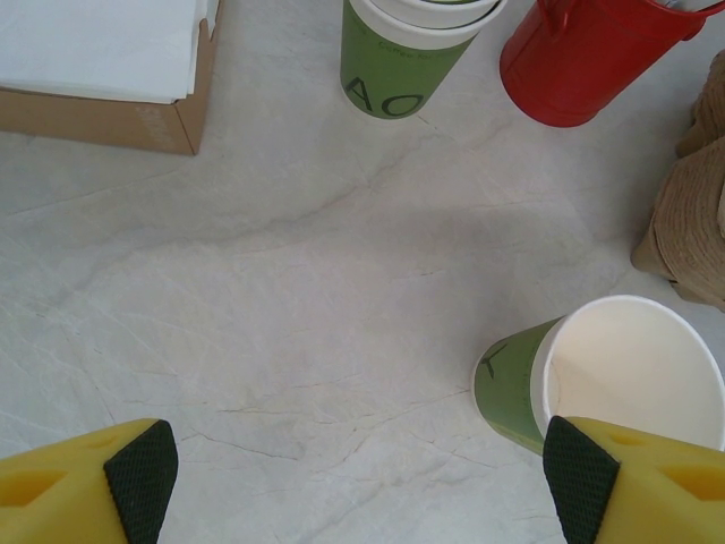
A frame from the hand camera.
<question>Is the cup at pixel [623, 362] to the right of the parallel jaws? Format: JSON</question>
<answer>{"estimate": true}</answer>
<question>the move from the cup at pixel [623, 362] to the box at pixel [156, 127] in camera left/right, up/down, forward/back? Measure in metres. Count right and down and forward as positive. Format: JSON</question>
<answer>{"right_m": -0.26, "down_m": -0.13, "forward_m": 0.02}</answer>
